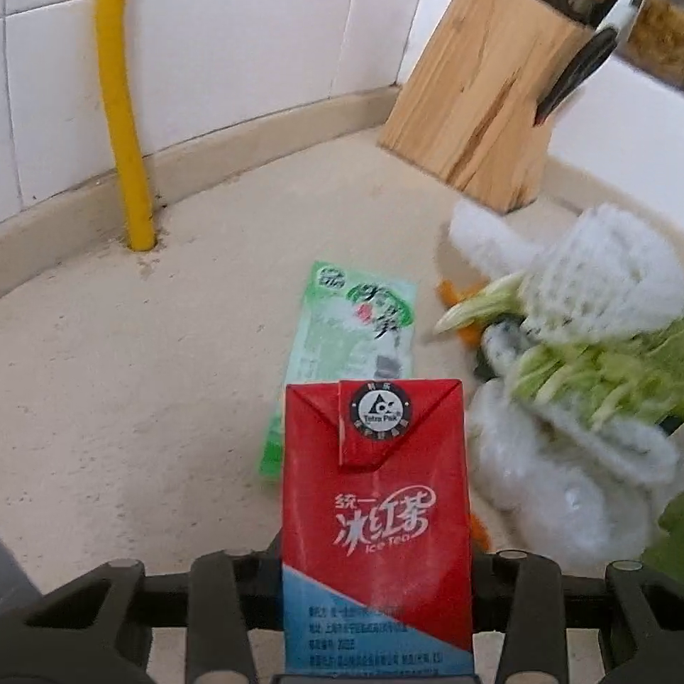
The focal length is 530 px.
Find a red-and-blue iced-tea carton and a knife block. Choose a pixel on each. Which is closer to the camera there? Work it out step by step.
Red-and-blue iced-tea carton: pixel (377, 497), depth: about 11.1 cm
Knife block: pixel (499, 48), depth: about 35.9 cm
Depths: 11.1 < 35.9
Answer: red-and-blue iced-tea carton
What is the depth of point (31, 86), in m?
0.212
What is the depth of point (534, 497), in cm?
23.2
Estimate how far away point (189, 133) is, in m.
0.347
